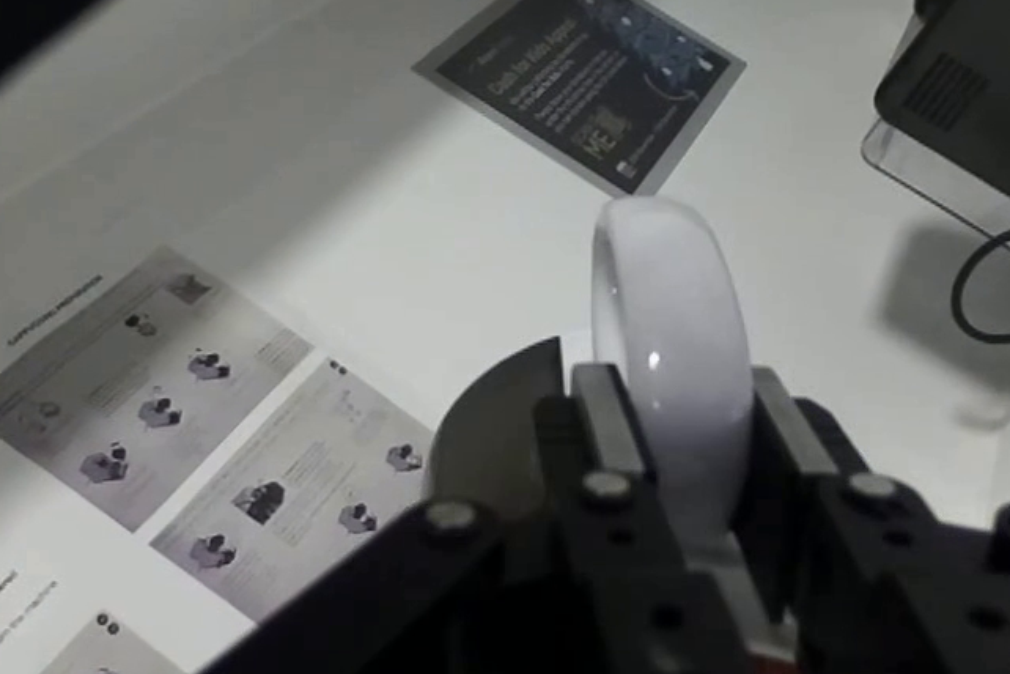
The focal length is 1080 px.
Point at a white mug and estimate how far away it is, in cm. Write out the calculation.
Position in the image: (664, 299)
Edge pixels: (625, 380), (750, 355)
Size in the image = √((750 − 625)² + (380 − 355)²) = 127 px
Physical size ≈ 2.0 cm
Distance = focal length × physical size / size in the image = 1080 × 2.0 / 127 = 17.0 cm
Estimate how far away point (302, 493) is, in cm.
60.4
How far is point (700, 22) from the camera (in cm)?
109.8
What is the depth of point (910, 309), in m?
0.902
